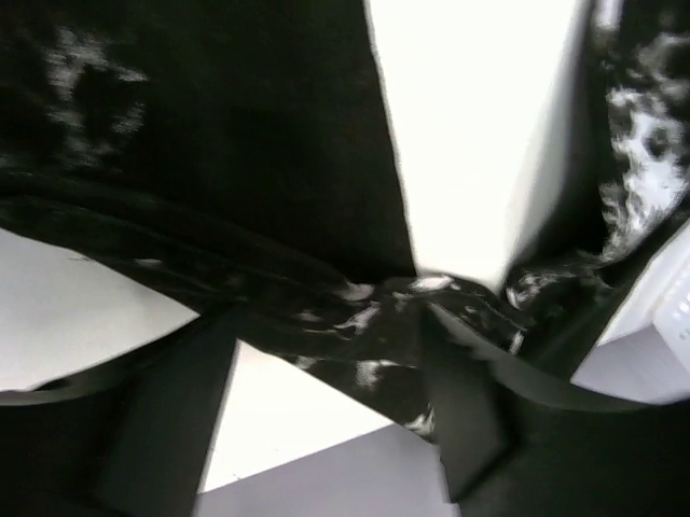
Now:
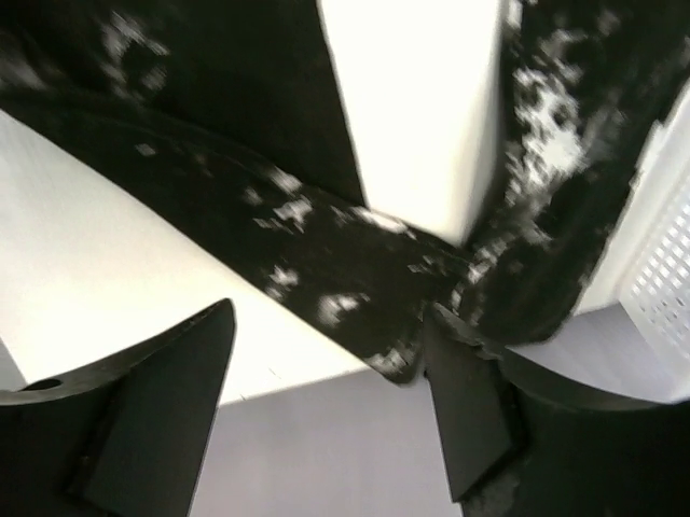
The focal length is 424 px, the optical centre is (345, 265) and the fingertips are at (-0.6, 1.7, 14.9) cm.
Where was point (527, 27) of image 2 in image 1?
[627, 30]
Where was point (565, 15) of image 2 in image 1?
[672, 13]
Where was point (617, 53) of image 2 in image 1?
out of view
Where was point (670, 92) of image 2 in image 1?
out of view
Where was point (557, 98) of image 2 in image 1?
[653, 121]
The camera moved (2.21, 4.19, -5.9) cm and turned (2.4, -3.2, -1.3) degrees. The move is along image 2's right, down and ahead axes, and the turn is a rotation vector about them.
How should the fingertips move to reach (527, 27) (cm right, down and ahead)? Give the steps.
Same point in image 1: (627, 30)
Lens distortion: small
Without the rotation = (627, 30) rotated by (-2.4, 3.2, 1.3) degrees = (661, 51)
Shift in x = 661 − 527 = 134 px
Pixels from centre = 661 − 345 = 316 px
Depth = (focal length × move right − pixels from centre × move ahead) ÷ shift = (424 × 2.21 − 316 × (-5.9)) ÷ 134 = (937.04 − (-1864.4)) ÷ 134 = 2801.44 ÷ 134 = 20.9 cm
Right of the camera ≈ 9.1 cm
Down from the camera ≈ -11.9 cm
From the fingertips = (right, down, depth) − fingertips = (9.1, -11.9, 20.9) − (-0.6, 1.7, 14.9) = (9.7, -13.6, 6.0) cm
Would the fingertips close on that exact spot? no
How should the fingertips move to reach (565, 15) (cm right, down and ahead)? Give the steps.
Same point in image 1: (672, 13)
Lens distortion: small
Without the rotation = (672, 13) rotated by (-2.4, 3.2, 1.3) degrees = (709, 33)
Shift in x = 709 − 565 = 144 px
Pixels from centre = 709 − 345 = 364 px
Depth = (focal length × move right − pixels from centre × move ahead) ÷ shift = (424 × 2.21 − 364 × (-5.9)) ÷ 144 = (937.04 − (-2147.6)) ÷ 144 = 3084.64 ÷ 144 = 21.4 cm
Right of the camera ≈ 11.2 cm
Down from the camera ≈ -12.8 cm
From the fingertips = (right, down, depth) − fingertips = (11.2, -12.8, 21.4) − (-0.6, 1.7, 14.9) = (11.8, -14.5, 6.5) cm
Would the fingertips close on that exact spot? no
